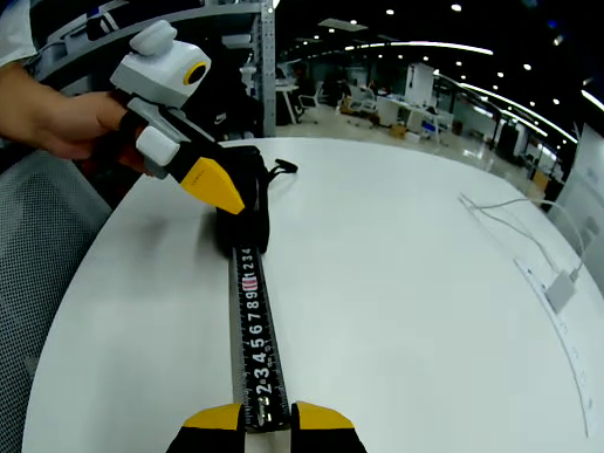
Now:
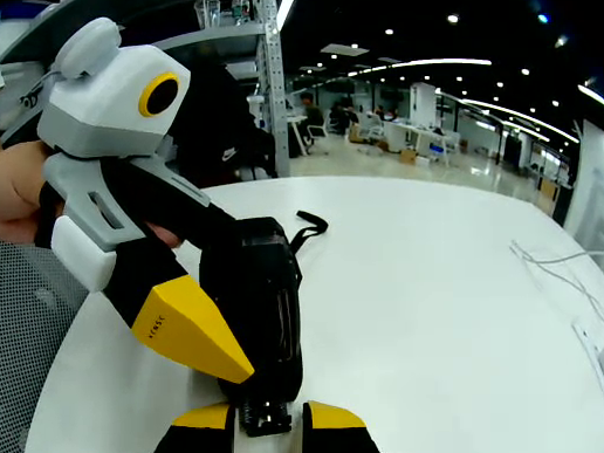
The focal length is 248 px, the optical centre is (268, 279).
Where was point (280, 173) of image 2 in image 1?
[266, 135]
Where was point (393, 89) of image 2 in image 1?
[391, 66]
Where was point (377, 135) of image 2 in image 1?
[369, 108]
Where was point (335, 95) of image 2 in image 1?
[329, 67]
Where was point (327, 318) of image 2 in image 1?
[290, 220]
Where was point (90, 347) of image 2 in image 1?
[117, 244]
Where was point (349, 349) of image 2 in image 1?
[304, 236]
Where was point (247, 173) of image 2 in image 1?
[236, 136]
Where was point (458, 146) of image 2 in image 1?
[451, 127]
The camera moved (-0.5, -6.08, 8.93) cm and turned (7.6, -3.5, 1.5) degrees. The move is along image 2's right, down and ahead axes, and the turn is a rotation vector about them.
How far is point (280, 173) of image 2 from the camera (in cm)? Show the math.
In image 1: (266, 135)
Lens distortion: too large to triangulate
Estimated depth ≈ 103.5 cm
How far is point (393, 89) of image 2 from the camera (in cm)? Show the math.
In image 1: (391, 66)
Lens distortion: too large to triangulate
Estimated depth ≈ 390.7 cm
